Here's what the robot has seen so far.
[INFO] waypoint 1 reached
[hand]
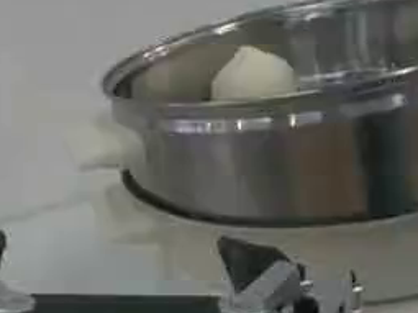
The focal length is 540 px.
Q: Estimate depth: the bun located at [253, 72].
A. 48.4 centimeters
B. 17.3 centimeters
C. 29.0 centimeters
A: A
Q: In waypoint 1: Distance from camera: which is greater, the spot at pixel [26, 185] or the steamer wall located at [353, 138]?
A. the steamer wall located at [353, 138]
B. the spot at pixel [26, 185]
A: B
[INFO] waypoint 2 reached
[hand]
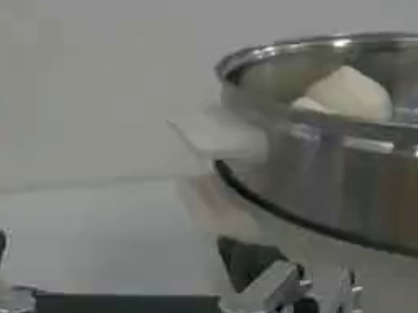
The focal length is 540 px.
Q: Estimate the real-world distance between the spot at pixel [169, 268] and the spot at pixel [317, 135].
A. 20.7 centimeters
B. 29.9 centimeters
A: B
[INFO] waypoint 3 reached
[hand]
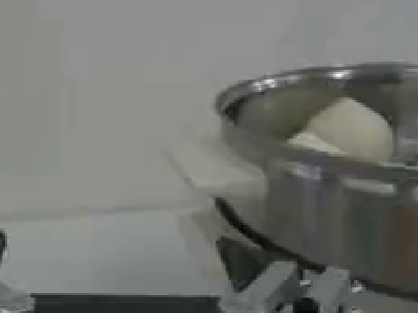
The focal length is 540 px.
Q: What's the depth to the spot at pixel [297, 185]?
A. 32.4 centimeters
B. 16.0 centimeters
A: A
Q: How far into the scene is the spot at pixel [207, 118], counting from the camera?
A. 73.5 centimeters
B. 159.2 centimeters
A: A
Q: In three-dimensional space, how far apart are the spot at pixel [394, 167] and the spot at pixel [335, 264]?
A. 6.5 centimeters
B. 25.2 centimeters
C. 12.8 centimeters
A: A
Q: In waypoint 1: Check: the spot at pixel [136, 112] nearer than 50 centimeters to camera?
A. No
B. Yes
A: B
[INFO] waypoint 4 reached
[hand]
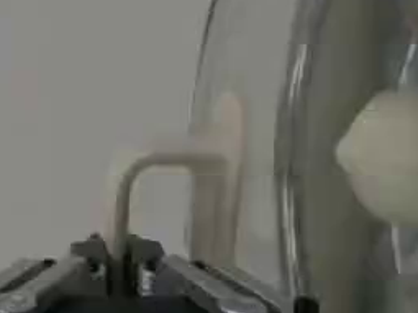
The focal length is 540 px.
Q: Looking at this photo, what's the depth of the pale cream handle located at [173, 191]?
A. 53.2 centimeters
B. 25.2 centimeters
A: A
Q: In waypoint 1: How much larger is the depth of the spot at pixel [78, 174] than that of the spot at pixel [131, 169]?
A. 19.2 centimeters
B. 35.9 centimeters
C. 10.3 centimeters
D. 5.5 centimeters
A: B
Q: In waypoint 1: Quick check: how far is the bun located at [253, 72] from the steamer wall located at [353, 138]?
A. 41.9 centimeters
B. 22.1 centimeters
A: B
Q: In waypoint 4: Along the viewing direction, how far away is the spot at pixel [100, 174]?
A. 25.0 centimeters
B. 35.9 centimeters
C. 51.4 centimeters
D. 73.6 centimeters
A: C
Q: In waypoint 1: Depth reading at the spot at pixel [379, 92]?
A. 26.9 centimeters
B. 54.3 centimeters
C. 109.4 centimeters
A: A
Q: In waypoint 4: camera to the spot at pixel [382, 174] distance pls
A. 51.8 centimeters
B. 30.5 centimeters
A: B
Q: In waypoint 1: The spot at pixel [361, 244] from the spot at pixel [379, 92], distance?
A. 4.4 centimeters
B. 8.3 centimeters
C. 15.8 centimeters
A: B
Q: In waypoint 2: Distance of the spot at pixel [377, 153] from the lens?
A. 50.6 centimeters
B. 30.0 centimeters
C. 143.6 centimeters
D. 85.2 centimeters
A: B
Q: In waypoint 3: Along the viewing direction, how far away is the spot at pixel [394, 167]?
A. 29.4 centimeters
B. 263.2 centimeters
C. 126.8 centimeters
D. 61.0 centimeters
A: A
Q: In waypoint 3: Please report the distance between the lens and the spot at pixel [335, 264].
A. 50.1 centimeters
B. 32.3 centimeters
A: B
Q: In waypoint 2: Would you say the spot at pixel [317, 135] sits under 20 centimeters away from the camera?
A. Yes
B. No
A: B
